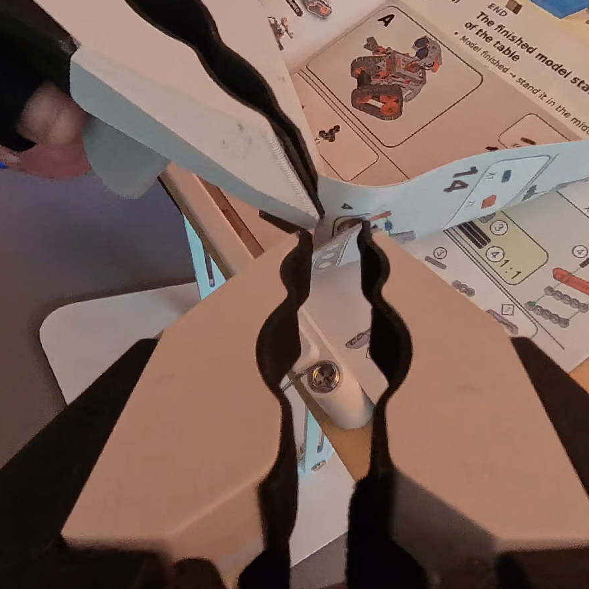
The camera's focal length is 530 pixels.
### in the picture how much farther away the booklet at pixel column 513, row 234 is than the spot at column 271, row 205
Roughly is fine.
About 2in

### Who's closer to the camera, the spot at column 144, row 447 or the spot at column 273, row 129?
The spot at column 144, row 447

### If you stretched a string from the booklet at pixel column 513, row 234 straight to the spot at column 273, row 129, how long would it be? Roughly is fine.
About 4in

